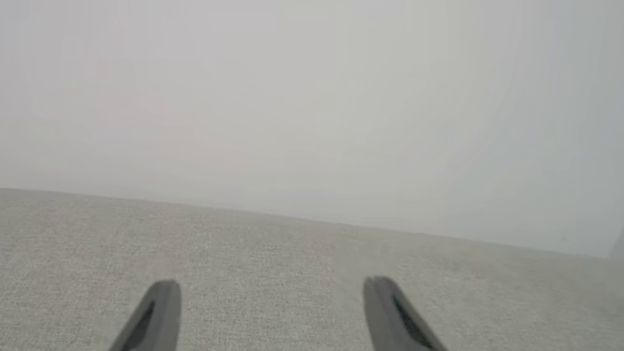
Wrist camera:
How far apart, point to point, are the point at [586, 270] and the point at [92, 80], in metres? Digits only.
0.627
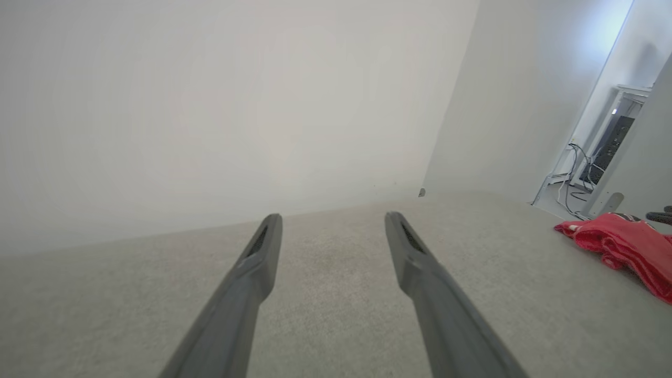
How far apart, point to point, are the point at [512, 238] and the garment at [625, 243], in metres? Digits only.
0.136
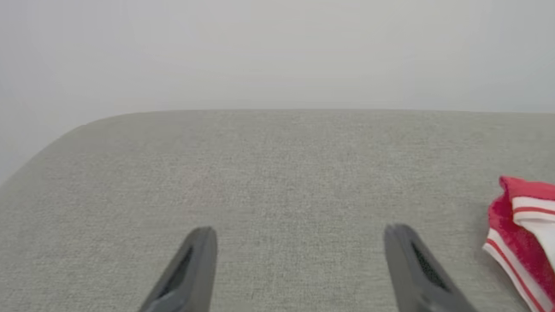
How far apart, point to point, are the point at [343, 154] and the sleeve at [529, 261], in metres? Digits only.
0.181
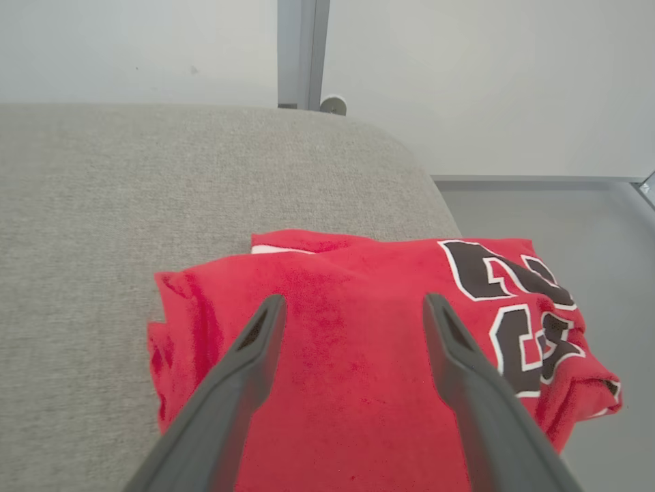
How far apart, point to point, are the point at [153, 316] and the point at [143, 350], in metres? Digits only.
0.019
